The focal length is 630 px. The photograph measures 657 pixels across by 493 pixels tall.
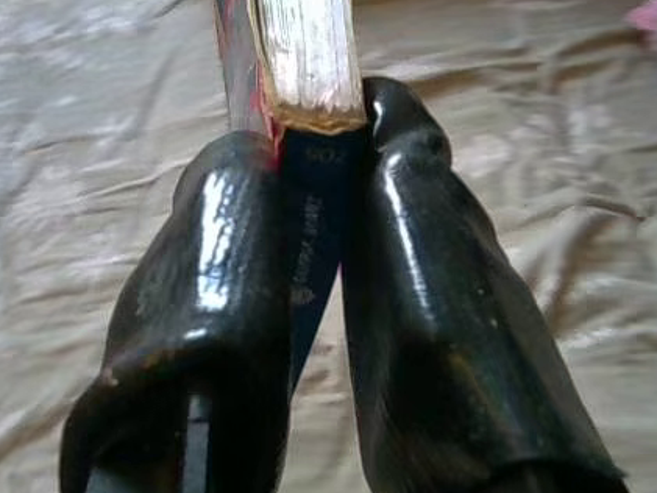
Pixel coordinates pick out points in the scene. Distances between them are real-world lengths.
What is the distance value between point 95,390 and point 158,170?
1.927 feet

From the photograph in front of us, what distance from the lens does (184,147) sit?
0.65m

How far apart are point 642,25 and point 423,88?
249 millimetres

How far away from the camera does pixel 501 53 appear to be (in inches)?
28.06

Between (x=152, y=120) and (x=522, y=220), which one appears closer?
(x=522, y=220)

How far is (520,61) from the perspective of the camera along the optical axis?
0.70 m

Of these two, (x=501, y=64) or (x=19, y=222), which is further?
(x=501, y=64)

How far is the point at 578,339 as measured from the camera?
1.585 feet

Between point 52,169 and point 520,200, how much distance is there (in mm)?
471

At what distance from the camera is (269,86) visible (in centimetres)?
7.9

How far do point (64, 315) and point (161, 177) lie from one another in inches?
6.83

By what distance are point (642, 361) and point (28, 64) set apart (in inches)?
29.35

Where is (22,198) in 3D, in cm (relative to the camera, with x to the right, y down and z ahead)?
(-31.1, -4.8, 60.9)

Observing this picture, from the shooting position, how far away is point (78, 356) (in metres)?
0.49

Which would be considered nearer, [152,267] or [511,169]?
[152,267]

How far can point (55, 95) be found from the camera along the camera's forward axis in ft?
2.36

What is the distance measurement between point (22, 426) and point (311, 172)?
45.9 cm

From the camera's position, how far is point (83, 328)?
0.51 meters

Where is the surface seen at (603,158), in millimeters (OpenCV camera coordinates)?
(261, -85, 609)

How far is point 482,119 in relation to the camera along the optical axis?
649mm

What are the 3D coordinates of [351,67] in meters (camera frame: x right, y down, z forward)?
(0.003, -0.024, 0.081)

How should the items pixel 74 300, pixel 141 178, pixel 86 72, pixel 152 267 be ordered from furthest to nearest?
1. pixel 86 72
2. pixel 141 178
3. pixel 74 300
4. pixel 152 267

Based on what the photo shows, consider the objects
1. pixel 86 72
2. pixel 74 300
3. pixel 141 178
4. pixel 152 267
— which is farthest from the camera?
pixel 86 72
